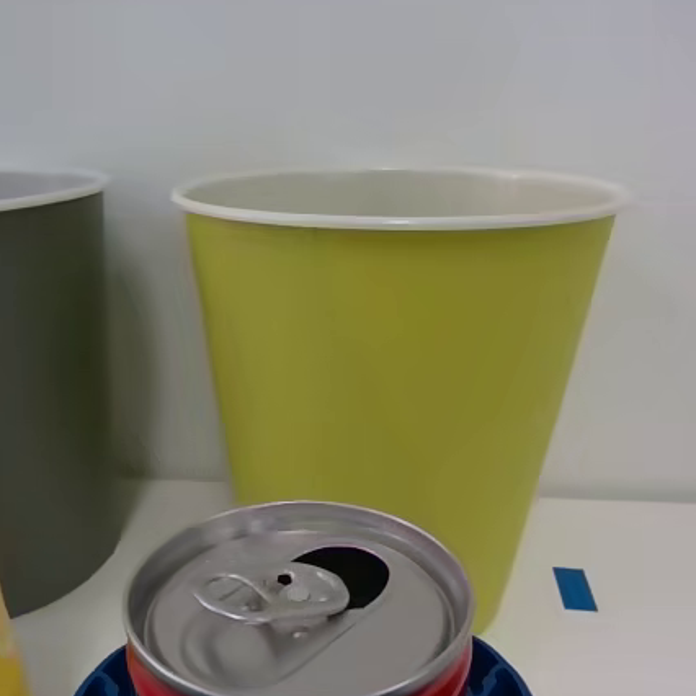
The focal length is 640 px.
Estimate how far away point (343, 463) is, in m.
0.273
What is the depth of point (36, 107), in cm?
37.9
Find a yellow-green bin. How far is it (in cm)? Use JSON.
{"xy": [435, 352], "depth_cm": 23.9}
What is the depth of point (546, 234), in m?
0.219
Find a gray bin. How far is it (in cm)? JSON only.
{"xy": [8, 304], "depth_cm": 29.2}
